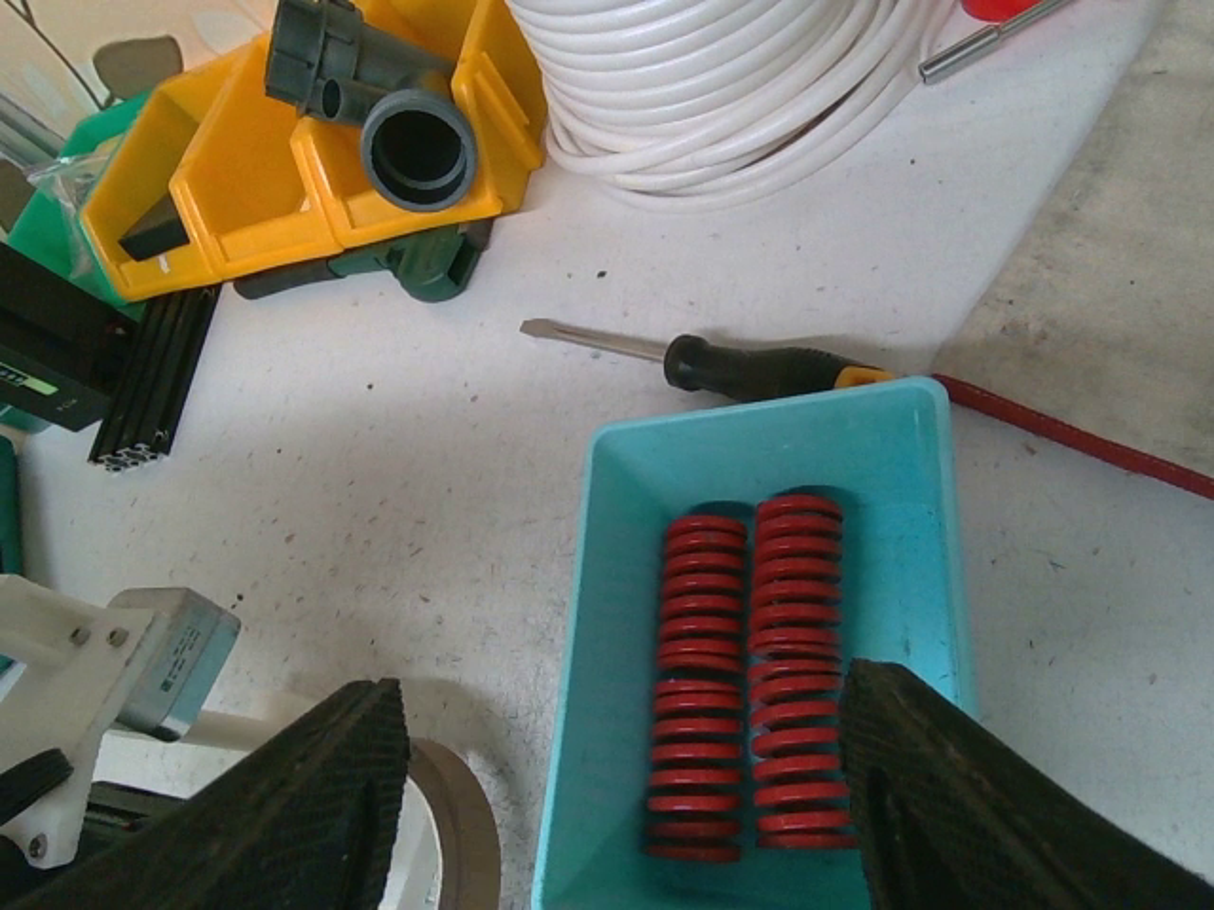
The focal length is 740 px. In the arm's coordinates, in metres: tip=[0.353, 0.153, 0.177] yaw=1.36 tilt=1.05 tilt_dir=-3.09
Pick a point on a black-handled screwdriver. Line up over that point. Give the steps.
Black-handled screwdriver: pixel (759, 361)
Where the gripper would land: (825, 798)
Offset right in the image ≈ -0.002 m
Offset up in the image ≈ 0.153 m
Image right, in the arm's axes = (cos(yaw), sin(yaw)) = (cos(1.36), sin(1.36)) = (0.209, 0.978)
Image up, in the arm's axes = (-sin(yaw), cos(yaw)) = (-0.978, 0.209)
Move = offset right × image right + offset up × image up = -0.002 × (0.209, 0.978) + 0.153 × (-0.978, 0.209) = (-0.150, 0.030) m
Target = tip + move = (0.353, 0.153) + (-0.150, 0.030) = (0.203, 0.183) m
Length of the move = √((-0.150)² + 0.030²) = 0.153 m
Lined up before the move (within 0.02 m)? 0.153 ≥ 0.02, so no
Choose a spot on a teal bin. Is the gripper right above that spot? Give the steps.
Teal bin: pixel (617, 550)
Where the gripper would land: (825, 798)
Offset right in the image ≈ -0.050 m
Offset up in the image ≈ 0.073 m
Image right, in the arm's axes = (cos(yaw), sin(yaw)) = (cos(1.36), sin(1.36)) = (0.209, 0.978)
Image up, in the arm's axes = (-sin(yaw), cos(yaw)) = (-0.978, 0.209)
Move = offset right × image right + offset up × image up = -0.050 × (0.209, 0.978) + 0.073 × (-0.978, 0.209) = (-0.082, -0.034) m
Target = tip + move = (0.353, 0.153) + (-0.082, -0.034) = (0.271, 0.119) m
Length of the move = √((-0.082)² + (-0.034)²) = 0.089 m
Lined up (within 0.02 m)? 0.089 ≥ 0.02, so no
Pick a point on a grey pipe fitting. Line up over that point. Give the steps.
Grey pipe fitting: pixel (408, 143)
Where the gripper would land: (825, 798)
Offset right in the image ≈ -0.156 m
Offset up in the image ≈ 0.309 m
Image right, in the arm's axes = (cos(yaw), sin(yaw)) = (cos(1.36), sin(1.36)) = (0.209, 0.978)
Image up, in the arm's axes = (-sin(yaw), cos(yaw)) = (-0.978, 0.209)
Move = offset right × image right + offset up × image up = -0.156 × (0.209, 0.978) + 0.309 × (-0.978, 0.209) = (-0.335, -0.088) m
Target = tip + move = (0.353, 0.153) + (-0.335, -0.088) = (0.018, 0.065) m
Length of the move = √((-0.335)² + (-0.088)²) = 0.346 m
Lined up before the move (within 0.02 m)? 0.346 ≥ 0.02, so no
